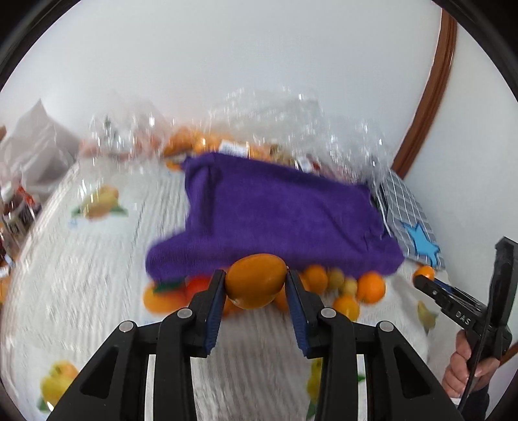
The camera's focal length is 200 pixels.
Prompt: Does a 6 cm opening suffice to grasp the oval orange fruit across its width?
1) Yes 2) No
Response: 1

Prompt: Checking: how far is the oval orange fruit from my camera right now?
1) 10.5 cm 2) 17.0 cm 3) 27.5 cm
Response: 1

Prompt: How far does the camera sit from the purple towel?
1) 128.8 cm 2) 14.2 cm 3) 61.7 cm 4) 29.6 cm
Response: 4

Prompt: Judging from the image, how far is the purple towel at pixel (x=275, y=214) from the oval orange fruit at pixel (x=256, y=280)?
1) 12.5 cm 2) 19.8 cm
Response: 2

